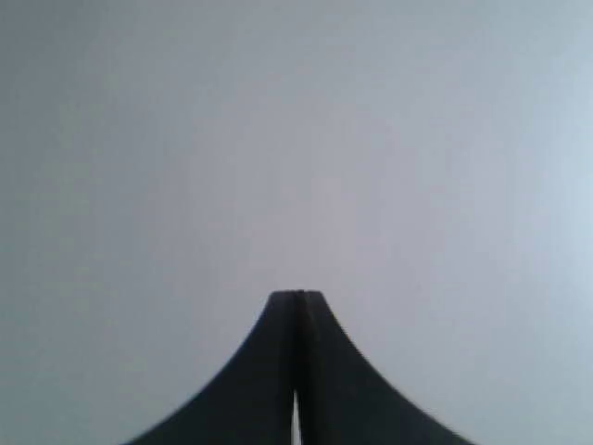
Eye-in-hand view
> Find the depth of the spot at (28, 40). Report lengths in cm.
46.7 cm
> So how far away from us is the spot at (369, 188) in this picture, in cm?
46.4 cm
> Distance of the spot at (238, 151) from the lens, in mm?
465 mm
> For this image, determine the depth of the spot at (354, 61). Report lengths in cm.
46.5 cm
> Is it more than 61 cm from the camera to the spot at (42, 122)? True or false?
false
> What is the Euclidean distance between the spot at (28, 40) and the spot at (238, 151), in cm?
24.0 cm
